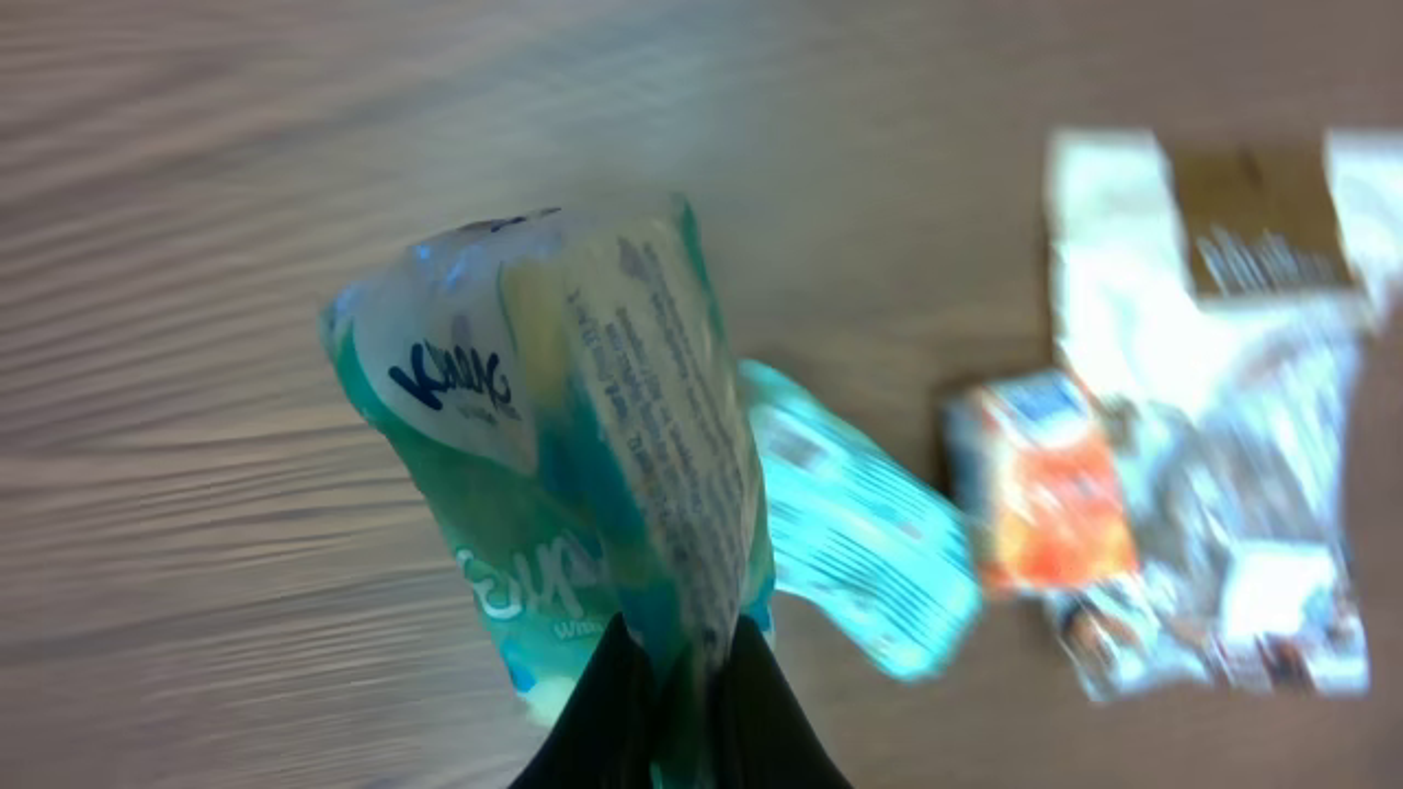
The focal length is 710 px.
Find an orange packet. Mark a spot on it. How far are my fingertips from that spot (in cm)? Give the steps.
Where the fingertips would meet: pixel (693, 651), depth ≈ 9.5 cm
Orange packet: pixel (1040, 500), depth ≈ 24.7 cm
Ahead = object depth − fingertip depth = 24.7 − 9.5 = 15.2 cm
Right of the fingertips ≈ 12.0 cm
Down from the fingertips ≈ 0.4 cm
Distance = √(ahead² + right² + down²) = √(15.2² + 12.0² + 0.4²) = 19.4 cm
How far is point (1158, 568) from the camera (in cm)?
28.5
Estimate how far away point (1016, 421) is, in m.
0.246
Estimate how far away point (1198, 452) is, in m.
0.283
